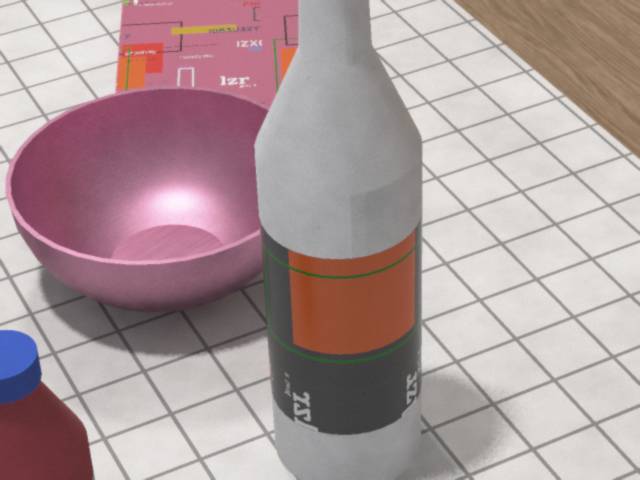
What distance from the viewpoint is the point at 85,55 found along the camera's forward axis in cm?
118.1

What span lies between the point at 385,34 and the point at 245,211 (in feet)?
0.788

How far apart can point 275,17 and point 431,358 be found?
362 mm

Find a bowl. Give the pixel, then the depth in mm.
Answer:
[144,197], 1025 mm

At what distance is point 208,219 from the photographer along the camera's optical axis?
1016mm

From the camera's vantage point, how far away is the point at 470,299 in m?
0.958

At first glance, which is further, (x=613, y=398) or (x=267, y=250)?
(x=613, y=398)

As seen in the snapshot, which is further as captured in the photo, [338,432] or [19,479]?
[338,432]

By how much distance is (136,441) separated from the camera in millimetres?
877

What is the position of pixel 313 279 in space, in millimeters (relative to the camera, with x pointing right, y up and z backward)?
(-3, -18, -762)

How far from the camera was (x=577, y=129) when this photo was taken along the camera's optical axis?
1.089m

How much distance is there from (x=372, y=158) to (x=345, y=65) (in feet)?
0.140

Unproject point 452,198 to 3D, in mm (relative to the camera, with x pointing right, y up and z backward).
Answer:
(82, 26, -1035)

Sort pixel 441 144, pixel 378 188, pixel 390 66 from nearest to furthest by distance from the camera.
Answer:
pixel 378 188, pixel 441 144, pixel 390 66

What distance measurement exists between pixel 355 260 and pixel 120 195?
0.997 feet

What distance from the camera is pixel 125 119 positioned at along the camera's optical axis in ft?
3.344

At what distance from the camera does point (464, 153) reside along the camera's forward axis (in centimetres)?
107.2

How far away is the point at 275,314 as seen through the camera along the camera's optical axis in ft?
2.609
